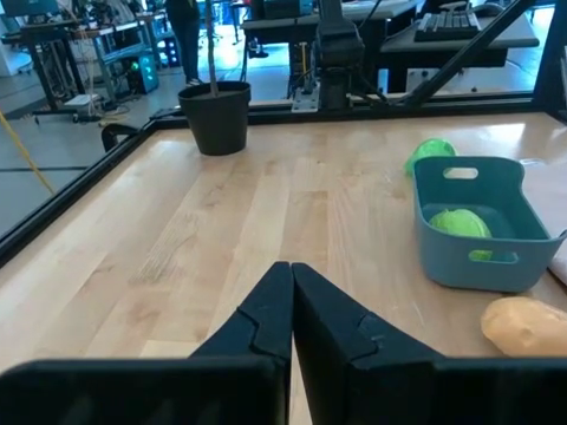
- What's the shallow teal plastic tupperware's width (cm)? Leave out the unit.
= 11.0
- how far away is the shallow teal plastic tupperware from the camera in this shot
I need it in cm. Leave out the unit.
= 40.2
